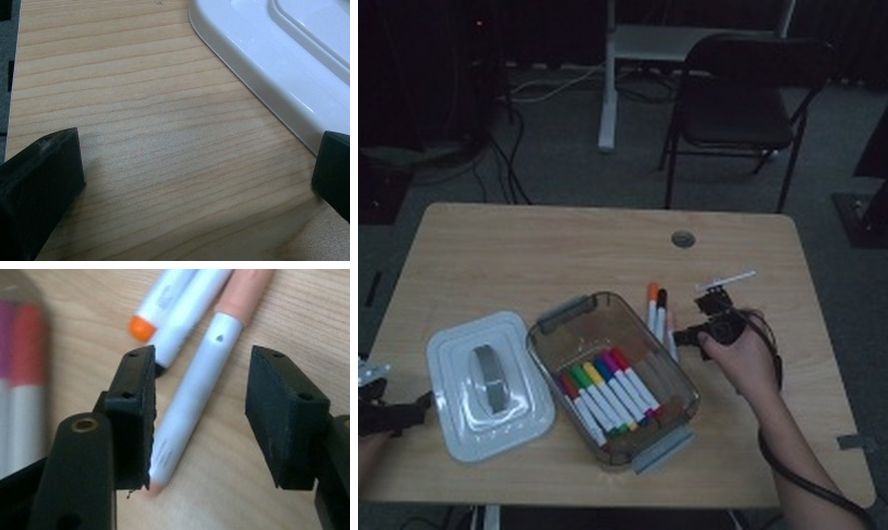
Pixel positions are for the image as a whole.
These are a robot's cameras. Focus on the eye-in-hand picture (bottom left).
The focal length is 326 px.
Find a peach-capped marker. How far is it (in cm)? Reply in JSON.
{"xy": [247, 271], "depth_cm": 15.1}
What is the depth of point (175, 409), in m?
0.148
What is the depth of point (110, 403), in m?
0.075
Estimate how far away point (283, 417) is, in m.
0.077
